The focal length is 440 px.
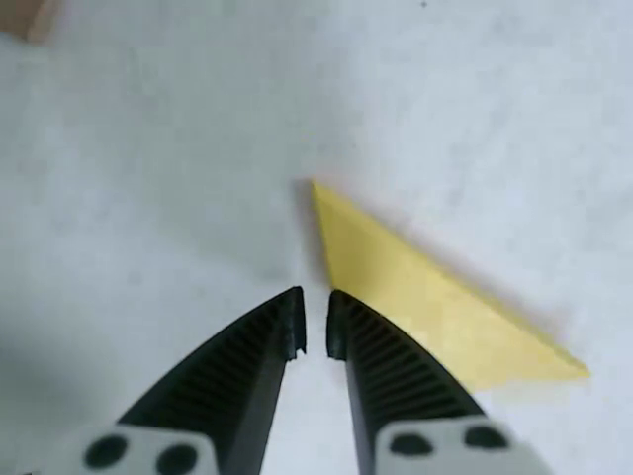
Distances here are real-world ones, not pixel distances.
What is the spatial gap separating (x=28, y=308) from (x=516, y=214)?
0.14 meters

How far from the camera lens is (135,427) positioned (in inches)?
3.02

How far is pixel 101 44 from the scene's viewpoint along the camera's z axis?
104mm

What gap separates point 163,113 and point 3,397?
10.6 cm

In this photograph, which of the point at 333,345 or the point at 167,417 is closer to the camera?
the point at 167,417

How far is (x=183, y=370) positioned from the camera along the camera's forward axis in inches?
3.69

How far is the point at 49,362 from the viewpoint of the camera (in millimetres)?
135

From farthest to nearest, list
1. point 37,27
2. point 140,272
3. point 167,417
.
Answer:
point 140,272
point 37,27
point 167,417

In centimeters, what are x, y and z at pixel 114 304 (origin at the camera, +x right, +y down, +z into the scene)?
(-6.1, 1.9, 12.8)

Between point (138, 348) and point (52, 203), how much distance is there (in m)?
0.05

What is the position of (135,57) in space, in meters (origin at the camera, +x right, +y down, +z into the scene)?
(-0.045, -0.042, 0.106)

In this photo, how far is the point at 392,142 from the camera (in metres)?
0.11

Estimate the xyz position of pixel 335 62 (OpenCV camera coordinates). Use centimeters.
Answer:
(0.2, -4.2, 10.7)

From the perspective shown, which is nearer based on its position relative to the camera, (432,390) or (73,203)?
(432,390)

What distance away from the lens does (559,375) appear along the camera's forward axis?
13.9 centimetres

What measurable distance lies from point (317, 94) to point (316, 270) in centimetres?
4.7

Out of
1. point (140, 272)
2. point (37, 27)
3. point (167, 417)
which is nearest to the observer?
point (167, 417)

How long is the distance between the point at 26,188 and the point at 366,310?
0.307 feet

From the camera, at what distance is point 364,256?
123mm

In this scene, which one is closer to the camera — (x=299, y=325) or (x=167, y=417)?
(x=167, y=417)

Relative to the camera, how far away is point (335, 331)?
112mm

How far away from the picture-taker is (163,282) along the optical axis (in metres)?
0.13

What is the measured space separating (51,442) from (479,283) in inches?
5.76
